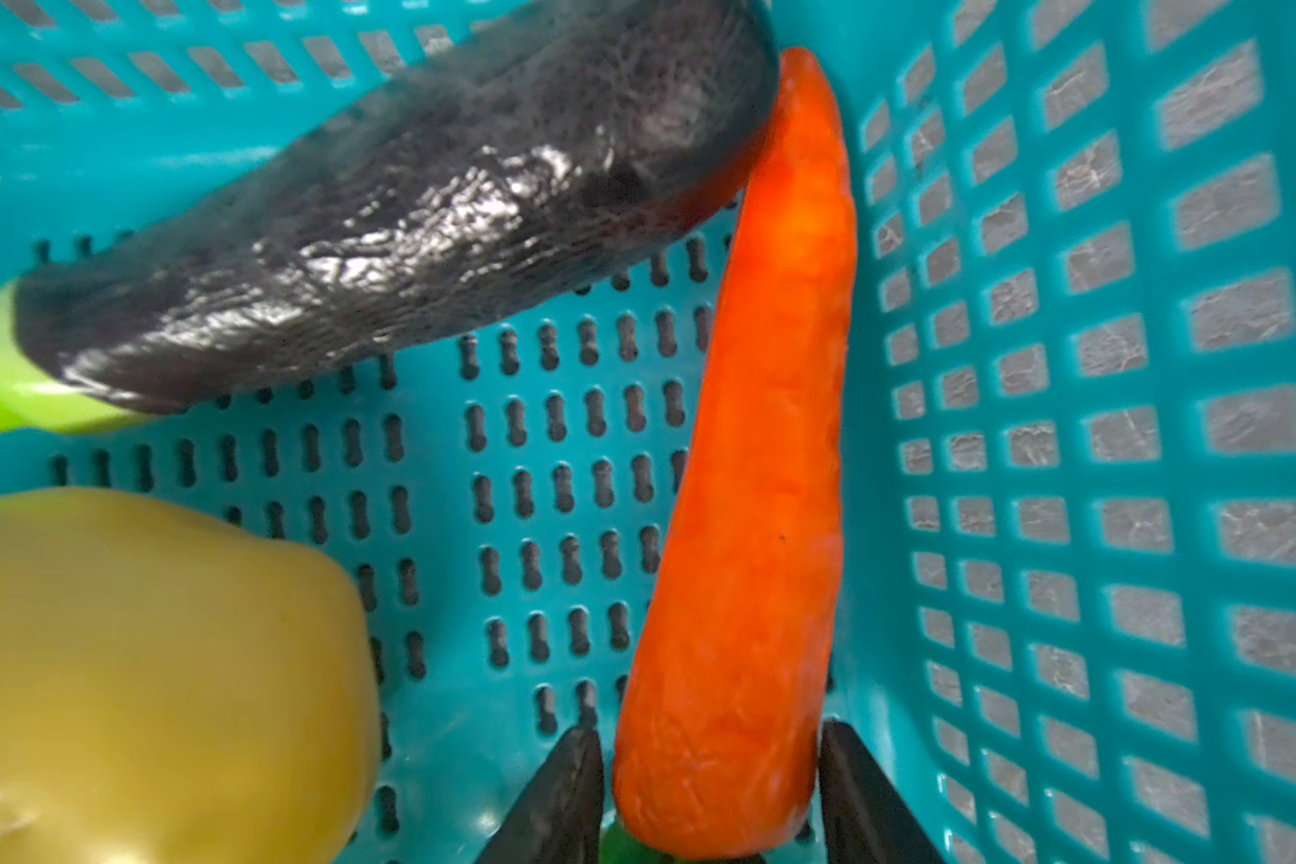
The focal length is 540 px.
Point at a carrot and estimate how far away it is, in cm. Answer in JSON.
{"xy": [727, 680], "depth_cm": 7.8}
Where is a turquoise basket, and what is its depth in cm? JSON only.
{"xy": [1163, 667], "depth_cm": 6.6}
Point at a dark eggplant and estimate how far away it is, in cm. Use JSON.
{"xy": [540, 154], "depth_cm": 8.5}
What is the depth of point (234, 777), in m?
0.075
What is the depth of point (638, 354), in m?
0.123
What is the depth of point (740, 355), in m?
0.091
